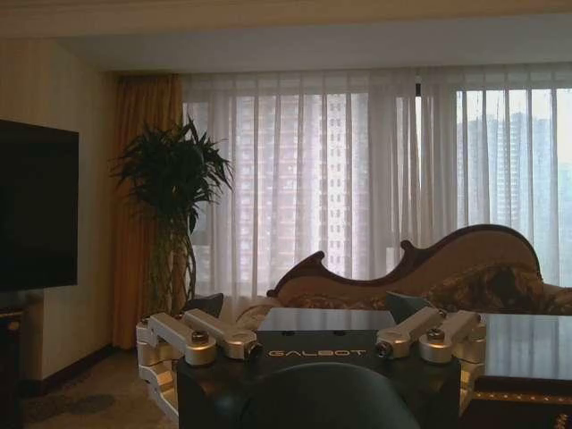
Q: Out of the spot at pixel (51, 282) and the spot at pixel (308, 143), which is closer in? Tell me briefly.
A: the spot at pixel (51, 282)
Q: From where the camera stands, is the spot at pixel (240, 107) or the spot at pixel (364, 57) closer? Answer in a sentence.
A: The closer one is the spot at pixel (364, 57).
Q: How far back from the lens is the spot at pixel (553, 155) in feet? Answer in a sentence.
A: It's roughly 9.1 feet from the lens.
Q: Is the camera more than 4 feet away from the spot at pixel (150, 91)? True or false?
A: True.
